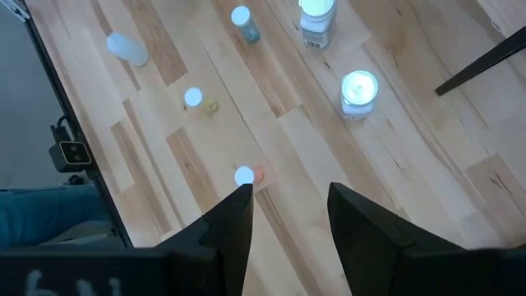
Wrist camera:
The small pale bottle at (125, 48) lies ahead of the gripper tips, along the gripper axis, by 34.6cm.
In the photo, the small pale bottle at (125, 48) is found to the left of the gripper.
Measured at the fingertips, my distance to the small pale-blue translucent bottle at (242, 20) is 31.7cm.
